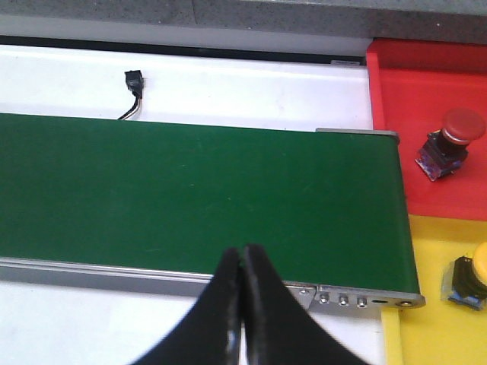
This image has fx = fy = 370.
> Quick one: in the hand's frame, is the yellow tray located at (442, 332) up or down from the tool line, and how far? Tell me briefly.
Around 17.1 cm down, I think.
> Which way must you shift to be aligned with the yellow tray located at (442, 332): left or right? Tell me briefly.
It's right for the yellow tray located at (442, 332).
> how far ahead of the gripper tips is the red button located at (464, 125) along its axis
Tell me briefly.
Roughly 24.7 cm.
> How far would the fingers have to move in a straight line to touch the yellow button located at (479, 258)? Tell me briefly.
24.8 cm, roughly.
> how much left or right till im lined up with the red button located at (464, 125)
Tell me briefly.
Probably 20.2 cm right.
> How far into the scene is the yellow tray located at (442, 332), counting from the camera? Tell me briefly.
Somewhere near 32.5 cm.
